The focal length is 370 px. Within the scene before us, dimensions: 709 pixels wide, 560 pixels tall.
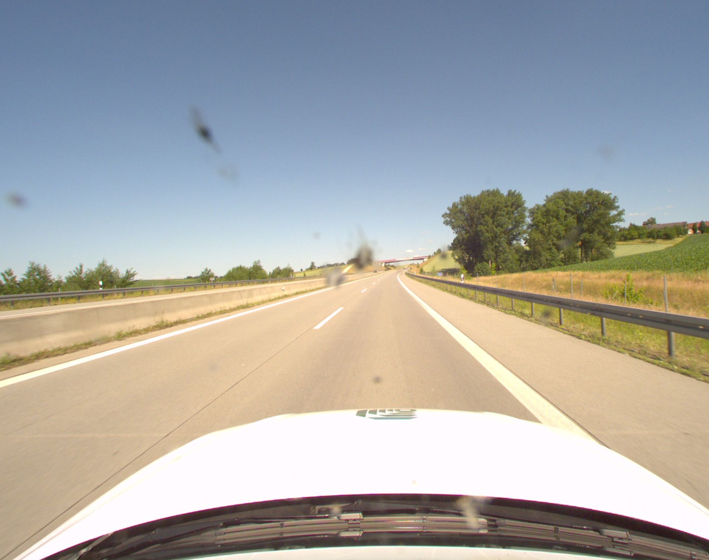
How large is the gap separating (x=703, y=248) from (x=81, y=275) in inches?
3097

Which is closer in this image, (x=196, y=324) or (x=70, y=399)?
(x=70, y=399)

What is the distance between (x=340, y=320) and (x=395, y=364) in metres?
5.76

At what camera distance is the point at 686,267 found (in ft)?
121

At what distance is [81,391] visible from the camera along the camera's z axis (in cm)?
526

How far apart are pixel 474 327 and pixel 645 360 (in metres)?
4.22

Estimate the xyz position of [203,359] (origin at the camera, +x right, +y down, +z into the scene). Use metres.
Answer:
(-2.65, 1.39, 6.87)

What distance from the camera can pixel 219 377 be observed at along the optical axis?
5.70m

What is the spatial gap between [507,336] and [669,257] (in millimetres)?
59540

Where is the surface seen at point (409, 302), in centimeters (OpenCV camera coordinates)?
(280, 109, 1832)

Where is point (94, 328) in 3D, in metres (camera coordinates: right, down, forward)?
(-5.93, 1.08, 9.02)

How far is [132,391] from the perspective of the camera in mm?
5137

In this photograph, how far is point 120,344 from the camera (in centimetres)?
882

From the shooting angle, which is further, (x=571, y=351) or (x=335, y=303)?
(x=335, y=303)

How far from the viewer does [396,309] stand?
14.7m

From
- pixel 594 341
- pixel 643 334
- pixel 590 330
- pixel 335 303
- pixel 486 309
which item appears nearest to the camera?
pixel 594 341

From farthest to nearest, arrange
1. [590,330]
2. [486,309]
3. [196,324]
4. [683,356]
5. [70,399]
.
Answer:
[486,309]
[196,324]
[590,330]
[683,356]
[70,399]

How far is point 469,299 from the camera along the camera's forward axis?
62.7ft

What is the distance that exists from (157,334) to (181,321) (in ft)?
6.77

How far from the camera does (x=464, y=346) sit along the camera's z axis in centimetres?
726

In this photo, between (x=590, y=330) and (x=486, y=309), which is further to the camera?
(x=486, y=309)

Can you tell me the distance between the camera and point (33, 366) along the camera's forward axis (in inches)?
271

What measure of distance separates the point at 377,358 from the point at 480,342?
2540 mm
